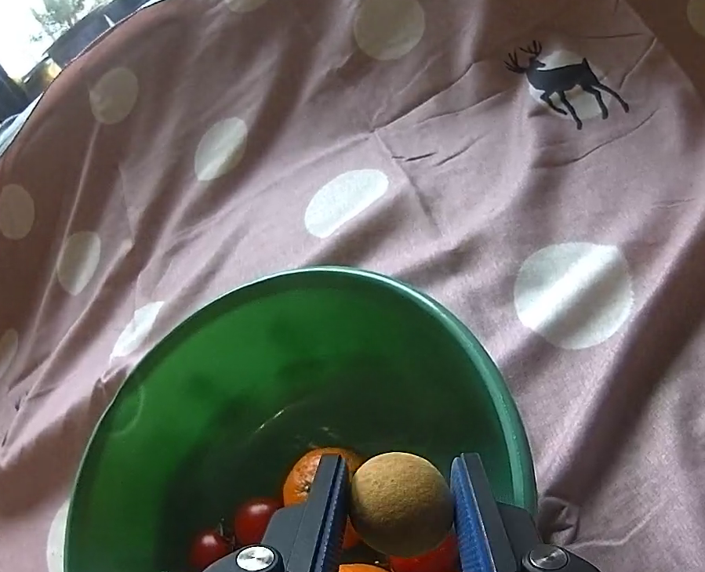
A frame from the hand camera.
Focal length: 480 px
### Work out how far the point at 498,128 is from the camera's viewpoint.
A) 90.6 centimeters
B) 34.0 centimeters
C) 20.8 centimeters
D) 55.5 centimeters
B) 34.0 centimeters

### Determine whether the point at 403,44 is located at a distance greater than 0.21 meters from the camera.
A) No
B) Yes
B) Yes

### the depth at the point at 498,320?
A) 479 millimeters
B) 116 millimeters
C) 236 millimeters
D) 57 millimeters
C) 236 millimeters

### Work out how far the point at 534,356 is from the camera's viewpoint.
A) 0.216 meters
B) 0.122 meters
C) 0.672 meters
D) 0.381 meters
A) 0.216 meters

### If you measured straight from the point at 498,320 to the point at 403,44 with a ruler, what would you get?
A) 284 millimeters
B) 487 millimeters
A) 284 millimeters

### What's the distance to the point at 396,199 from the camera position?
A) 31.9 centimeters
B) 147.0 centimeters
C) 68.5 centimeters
A) 31.9 centimeters

